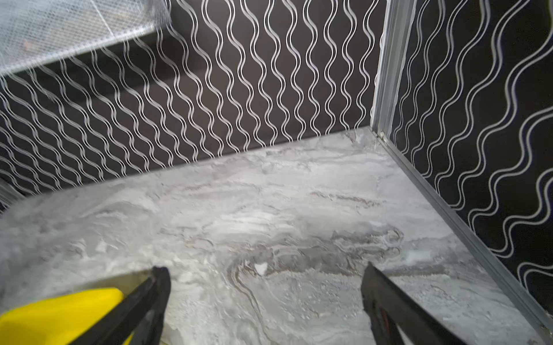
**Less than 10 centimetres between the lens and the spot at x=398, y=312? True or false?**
True.

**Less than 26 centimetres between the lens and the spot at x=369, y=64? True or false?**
False.

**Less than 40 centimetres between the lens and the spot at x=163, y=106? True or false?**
False.

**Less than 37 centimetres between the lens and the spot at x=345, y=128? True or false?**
False.

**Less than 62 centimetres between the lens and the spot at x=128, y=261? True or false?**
True.

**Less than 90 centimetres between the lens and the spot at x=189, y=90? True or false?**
True.

